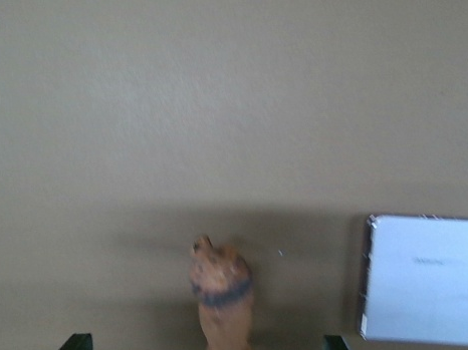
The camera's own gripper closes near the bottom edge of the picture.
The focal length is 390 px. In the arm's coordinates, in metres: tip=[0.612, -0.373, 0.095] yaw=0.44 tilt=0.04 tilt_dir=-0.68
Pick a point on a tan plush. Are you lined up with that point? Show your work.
Tan plush: pixel (220, 273)
Where the gripper would land: (212, 301)
Offset right in the picture ≈ 0.005 m
Offset up in the picture ≈ 0.017 m
Picture right, in the arm's axes = (cos(yaw), sin(yaw)) = (cos(0.44), sin(0.44)) = (0.905, 0.426)
Picture up, in the arm's axes = (-sin(yaw), cos(yaw)) = (-0.426, 0.905)
Move = offset right · picture right + offset up · picture up = 0.005 · (0.905, 0.426) + 0.017 · (-0.426, 0.905) = (-0.003, 0.018) m
Goal = tip + move = (0.612, -0.373) + (-0.003, 0.018) = (0.609, -0.355) m
Distance to move = √((-0.003)² + 0.018²) = 0.018 m
Lined up (within 0.02 m)? 0.018 < 0.02, so yes
